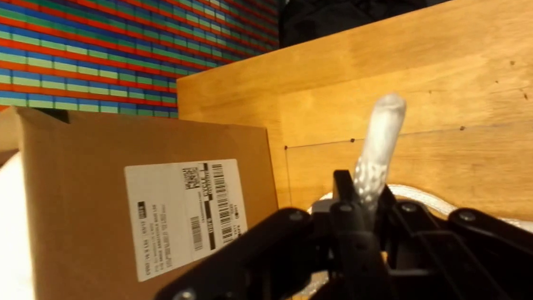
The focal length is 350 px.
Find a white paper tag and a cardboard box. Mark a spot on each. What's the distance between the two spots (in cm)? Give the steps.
White paper tag: pixel (188, 214), depth ≈ 35.6 cm
Cardboard box: pixel (77, 146), depth ≈ 28.0 cm
Difference in the image plane ≈ 9.5 cm
Depth difference = 35.6 − 28.0 = 7.6 cm
Straight-line distance = √(difference in the image plane² + depth difference²) = √(9.5² + 7.6²) = 12.2 cm
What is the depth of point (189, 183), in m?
0.367
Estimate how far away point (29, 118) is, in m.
0.258
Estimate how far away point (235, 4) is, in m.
1.154
